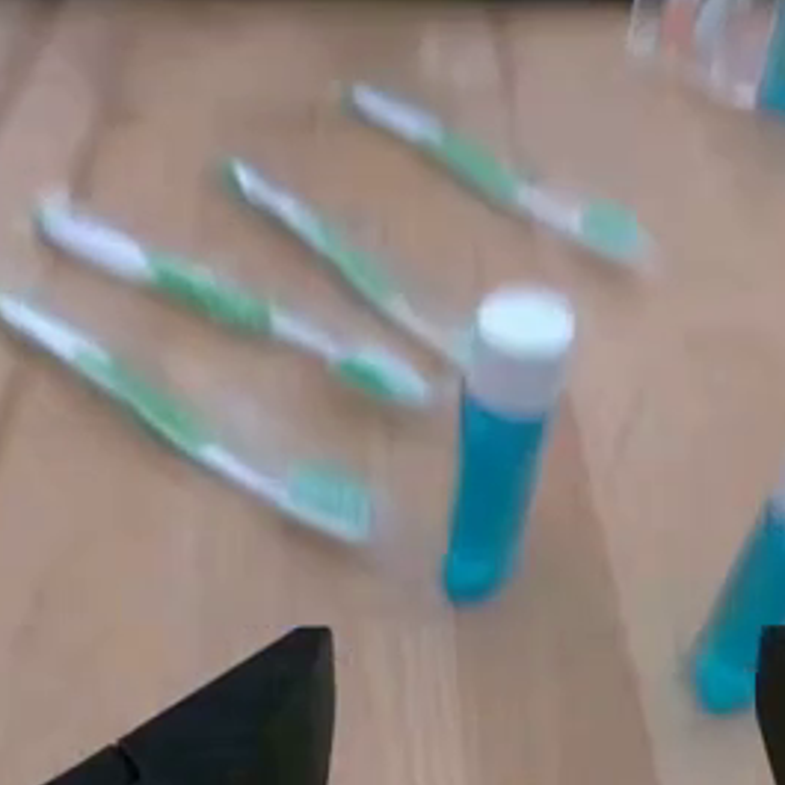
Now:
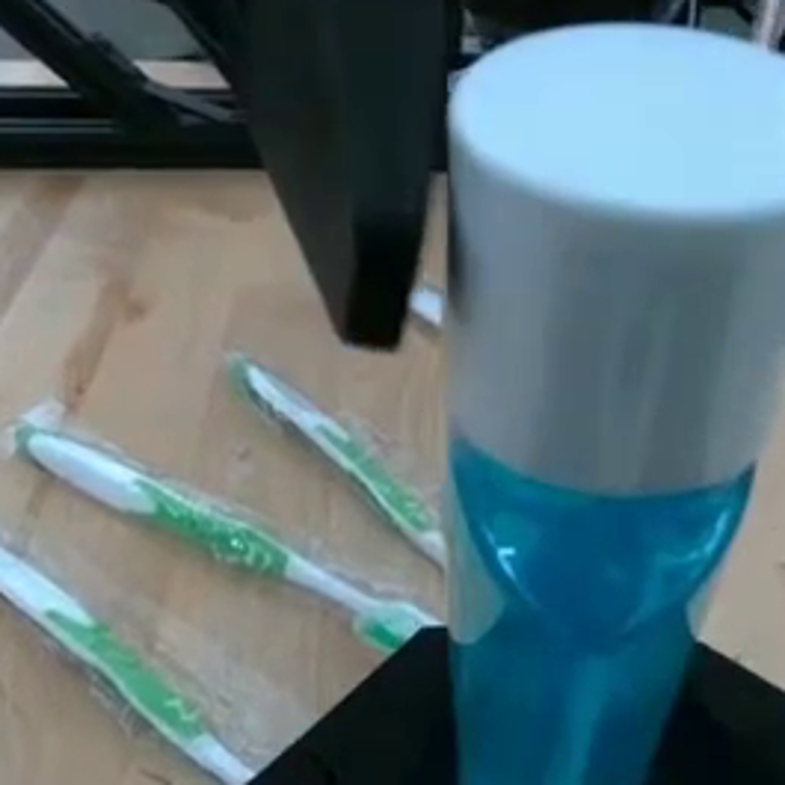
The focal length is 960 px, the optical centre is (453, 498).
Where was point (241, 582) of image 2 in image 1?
[232, 333]
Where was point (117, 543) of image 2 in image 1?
[125, 303]
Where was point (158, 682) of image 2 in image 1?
[169, 405]
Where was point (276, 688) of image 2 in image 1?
[265, 410]
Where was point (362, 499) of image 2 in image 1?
[334, 270]
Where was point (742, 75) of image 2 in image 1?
moved
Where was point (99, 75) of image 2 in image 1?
out of view
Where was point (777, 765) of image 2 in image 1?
on the gripper
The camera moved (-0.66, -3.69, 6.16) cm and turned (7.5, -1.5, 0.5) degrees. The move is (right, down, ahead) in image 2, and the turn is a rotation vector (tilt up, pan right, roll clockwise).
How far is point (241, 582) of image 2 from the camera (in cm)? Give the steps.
Same point in image 1: (232, 333)
Lens distortion: small
With the camera's turn undone = (232, 333) rotated by (-7.5, 1.5, -0.5) degrees = (260, 463)
Parallax in y = 463 - 582 = -119 px
Pixels from centre = 463 - 498 = -35 px
Depth = (focal length * move down - pixels from centre * move ahead) / parallax = (960 * (-3.69) - (-35) * 6.16) / (-119) = (-3542.4 - (-215.6)) / (-119) = -3326.8 / (-119) = 28.0 cm
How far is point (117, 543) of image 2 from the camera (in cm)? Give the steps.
Same point in image 1: (125, 303)
Lens distortion: small
With the camera's turn undone = (125, 303) rotated by (-7.5, 1.5, -0.5) degrees = (157, 435)
Parallax in y = 435 - 543 = -108 px
Pixels from centre = 435 - 498 = -63 px
Depth = (focal length * move down - pixels from centre * move ahead) / parallax = (960 * (-3.69) - (-63) * 6.16) / (-108) = (-3542.4 - (-388.08)) / (-108) = -3154.32 / (-108) = 29.2 cm
